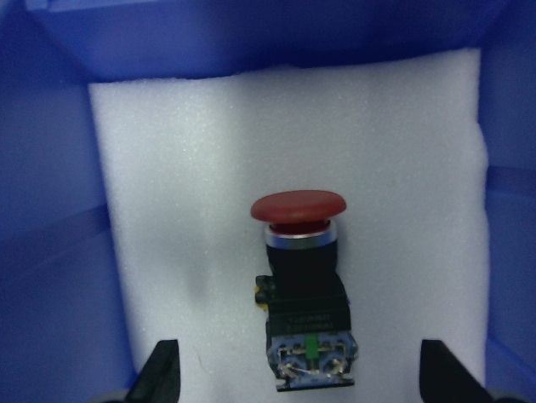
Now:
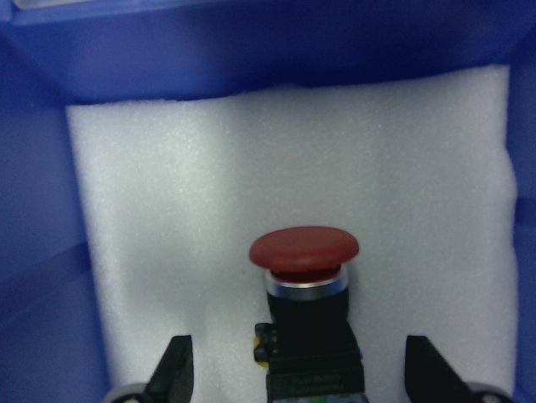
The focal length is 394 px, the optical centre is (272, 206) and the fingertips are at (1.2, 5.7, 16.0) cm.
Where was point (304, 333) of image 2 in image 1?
[299, 279]
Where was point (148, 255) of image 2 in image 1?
[161, 216]
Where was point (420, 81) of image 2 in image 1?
[401, 62]
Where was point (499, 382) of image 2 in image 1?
[473, 333]
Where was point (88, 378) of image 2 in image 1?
[107, 325]
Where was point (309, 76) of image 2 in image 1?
[303, 57]
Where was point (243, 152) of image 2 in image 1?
[245, 124]
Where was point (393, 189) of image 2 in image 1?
[378, 158]
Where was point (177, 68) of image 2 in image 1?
[187, 50]
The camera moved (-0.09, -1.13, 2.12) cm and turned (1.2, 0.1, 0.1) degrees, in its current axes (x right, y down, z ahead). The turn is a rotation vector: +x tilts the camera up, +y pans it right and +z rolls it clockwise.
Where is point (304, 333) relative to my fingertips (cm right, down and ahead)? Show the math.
Same point in image 1: (299, 279)
Lens distortion: small
With the camera's turn undone = (299, 279) rotated by (-1.2, -0.1, -0.1) degrees = (299, 288)
Disparity in y = 288 − 333 = -45 px
Pixels from centre = 288 − 206 = 82 px
Depth = (focal length × move down − pixels from centre × move ahead) ÷ disparity = (394 × (-1.13) − 82 × 2.12) ÷ (-45) = (-445.22 − 173.84) ÷ (-45) = -619.06 ÷ (-45) = 13.8 cm
Right of the camera = (x − centre x) × depth ÷ focal length = (304 − 272) × 13.8 ÷ 394 = 1.1 cm
Down from the camera = (y − centre y) × depth ÷ focal length = (333 − 206) × 13.8 ÷ 394 = 4.4 cm
Offset = (right, down, depth) − fingertips = (1.1, 4.4, 13.8) − (1.2, 5.7, 16.0) = (-0.1, -1.3, -2.2) cm
Is that point where the fingertips would close? maybe
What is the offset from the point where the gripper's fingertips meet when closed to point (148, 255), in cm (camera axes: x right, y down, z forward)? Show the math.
Same point in image 1: (161, 216)
Lens distortion: small
With the camera's turn undone = (161, 216) rotated by (-1.2, -0.1, -0.1) degrees = (160, 224)
Disparity in y = 224 − 255 = -31 px
Pixels from centre = 224 − 206 = 18 px
Depth = (focal length × move down − pixels from centre × move ahead) ÷ disparity = (394 × (-1.13) − 18 × 2.12) ÷ (-31) = (-445.22 − 38.16) ÷ (-31) = -483.38 ÷ (-31) = 15.6 cm
Right of the camera = (x − centre x) × depth ÷ focal length = (148 − 272) × 15.6 ÷ 394 = -4.9 cm
Down from the camera = (y − centre y) × depth ÷ focal length = (255 − 206) × 15.6 ÷ 394 = 1.9 cm
Offset = (right, down, depth) − fingertips = (-4.9, 1.9, 15.6) − (1.2, 5.7, 16.0) = (-6.1, -3.8, -0.4) cm
Is that point where the fingertips would close? no
